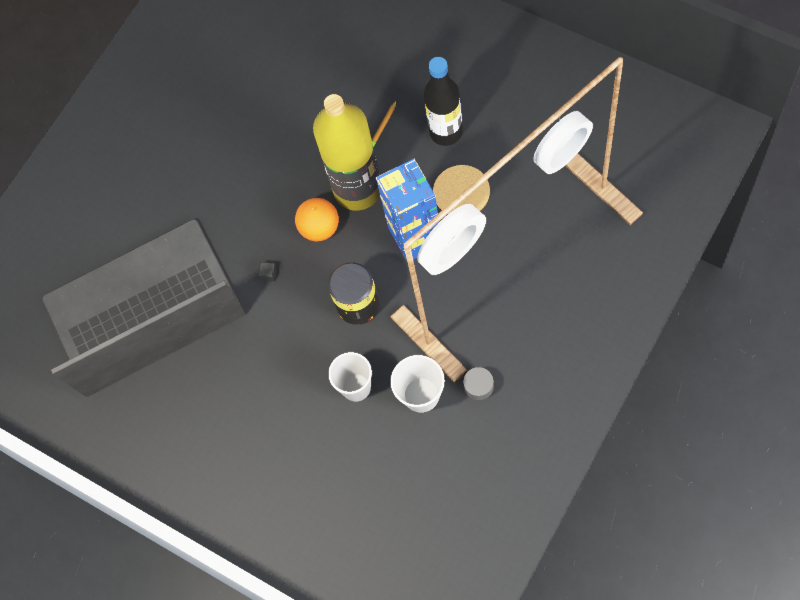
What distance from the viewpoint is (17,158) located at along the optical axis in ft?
10.550

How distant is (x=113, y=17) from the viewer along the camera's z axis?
10.932 ft

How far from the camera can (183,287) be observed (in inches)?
89.18

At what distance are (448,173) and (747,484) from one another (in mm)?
1019

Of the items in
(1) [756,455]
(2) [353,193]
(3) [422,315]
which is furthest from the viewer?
(1) [756,455]

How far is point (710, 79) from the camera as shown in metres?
2.285

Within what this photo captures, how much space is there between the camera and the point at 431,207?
210.4 centimetres

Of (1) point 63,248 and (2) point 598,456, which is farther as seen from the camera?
(2) point 598,456

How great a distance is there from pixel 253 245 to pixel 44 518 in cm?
99.0

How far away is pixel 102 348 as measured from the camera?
204.5cm

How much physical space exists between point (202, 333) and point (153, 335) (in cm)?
13.0

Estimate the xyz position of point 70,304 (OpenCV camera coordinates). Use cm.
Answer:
(-57.4, 0.8, 227.4)

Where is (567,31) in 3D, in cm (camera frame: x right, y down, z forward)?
(30.6, -49.1, 238.6)

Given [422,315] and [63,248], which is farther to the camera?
[63,248]

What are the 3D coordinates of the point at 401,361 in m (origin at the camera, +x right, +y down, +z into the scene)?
(0.002, 0.099, 2.110)

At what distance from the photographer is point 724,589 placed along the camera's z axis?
271.2 cm

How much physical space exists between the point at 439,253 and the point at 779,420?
1294 mm

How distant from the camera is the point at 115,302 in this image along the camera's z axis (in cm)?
226.8

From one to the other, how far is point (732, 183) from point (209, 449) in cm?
100.2

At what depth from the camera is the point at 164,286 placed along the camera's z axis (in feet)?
7.444

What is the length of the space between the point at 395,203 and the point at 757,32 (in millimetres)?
643

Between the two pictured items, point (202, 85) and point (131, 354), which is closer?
point (131, 354)

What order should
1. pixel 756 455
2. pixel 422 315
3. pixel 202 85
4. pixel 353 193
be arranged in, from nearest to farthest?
pixel 422 315 < pixel 353 193 < pixel 202 85 < pixel 756 455
